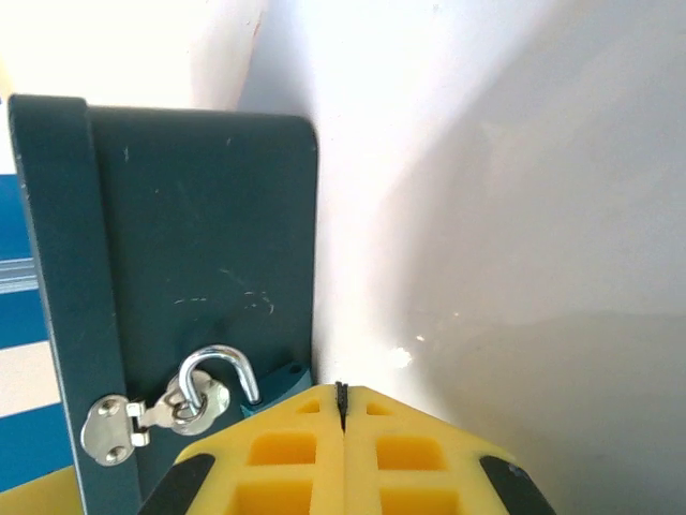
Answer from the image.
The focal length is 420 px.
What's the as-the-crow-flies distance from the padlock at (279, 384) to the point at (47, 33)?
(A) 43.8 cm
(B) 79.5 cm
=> A
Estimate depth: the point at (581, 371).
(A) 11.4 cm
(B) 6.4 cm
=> B
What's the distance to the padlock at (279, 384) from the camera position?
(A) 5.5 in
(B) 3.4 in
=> A
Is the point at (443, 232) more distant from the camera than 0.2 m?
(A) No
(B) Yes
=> A
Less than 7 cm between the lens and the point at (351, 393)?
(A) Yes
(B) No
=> B
